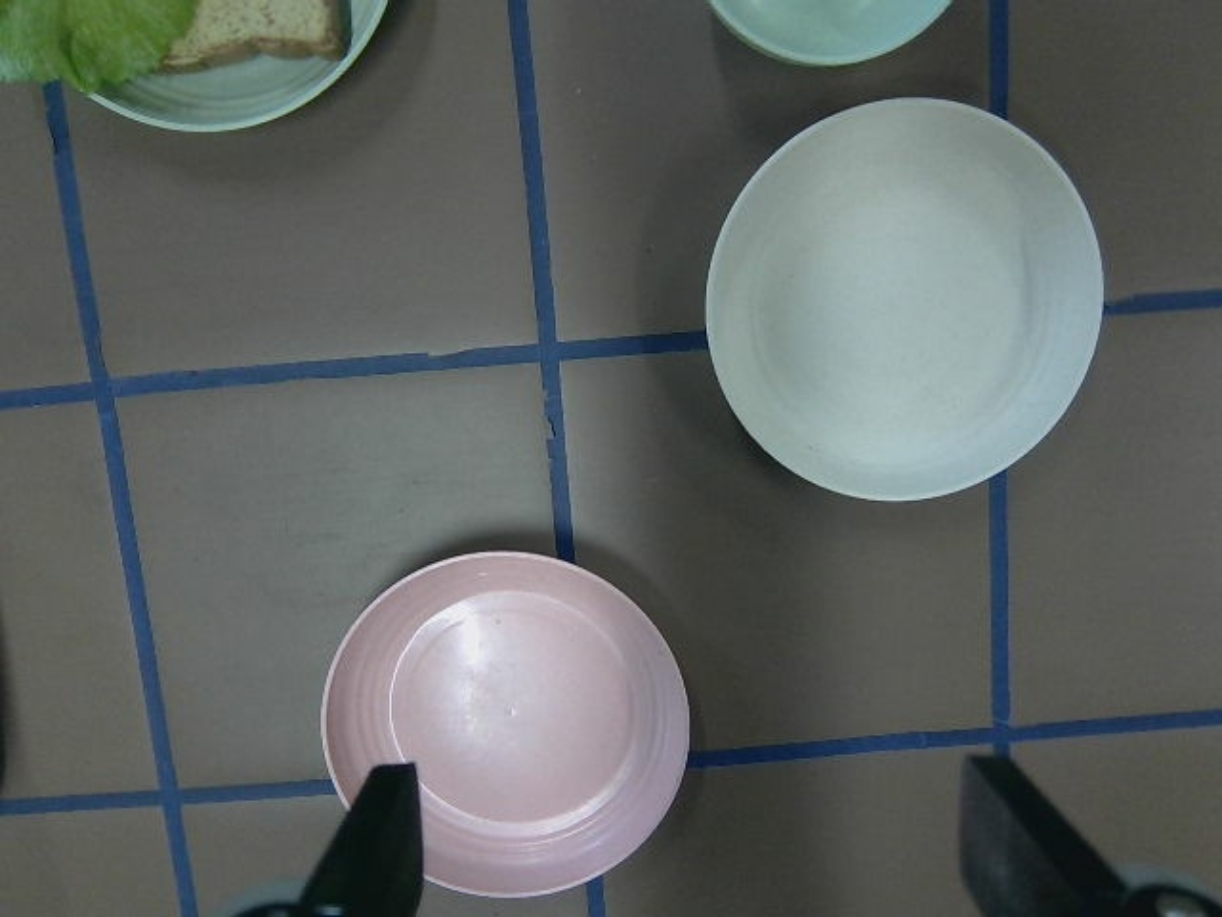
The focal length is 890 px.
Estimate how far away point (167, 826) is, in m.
0.524
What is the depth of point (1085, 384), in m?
0.484
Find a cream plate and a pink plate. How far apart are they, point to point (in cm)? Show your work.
Cream plate: at (904, 298), depth: about 47.1 cm
Pink plate: at (505, 719), depth: about 51.2 cm
Gap in the image plane: about 32.1 cm
Depth gap = 51.2 - 47.1 = 4.1 cm
Straight-line distance = sqrt(gap in the image plane^2 + depth gap^2) = sqrt(32.1^2 + 4.1^2) = 32.4 cm
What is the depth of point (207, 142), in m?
0.462
